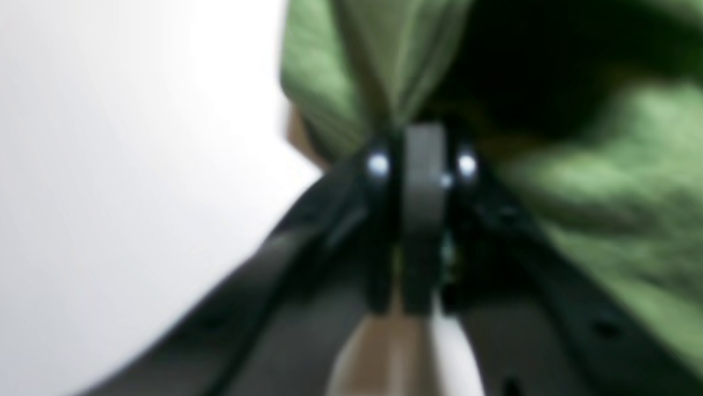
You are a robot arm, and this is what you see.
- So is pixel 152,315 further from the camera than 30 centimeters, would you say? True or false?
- false
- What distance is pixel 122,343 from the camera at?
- The camera is 14.5 centimeters from pixel 122,343.
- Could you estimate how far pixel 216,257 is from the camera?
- Estimated at 14.9 centimeters.
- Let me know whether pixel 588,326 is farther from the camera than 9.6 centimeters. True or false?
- false
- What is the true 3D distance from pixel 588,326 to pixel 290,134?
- Roughly 11.7 centimeters.
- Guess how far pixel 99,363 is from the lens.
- Somewhere near 14.4 centimeters.
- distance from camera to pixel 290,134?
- The camera is 15.9 centimeters from pixel 290,134.
